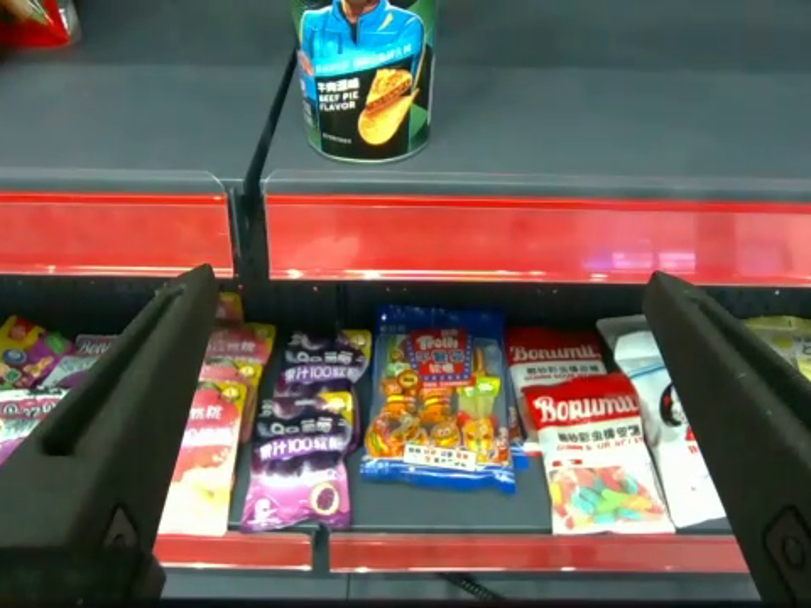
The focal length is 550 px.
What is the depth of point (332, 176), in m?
0.245
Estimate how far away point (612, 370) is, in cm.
63.0
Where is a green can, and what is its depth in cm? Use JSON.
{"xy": [365, 76], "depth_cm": 23.2}
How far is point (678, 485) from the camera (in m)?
0.556
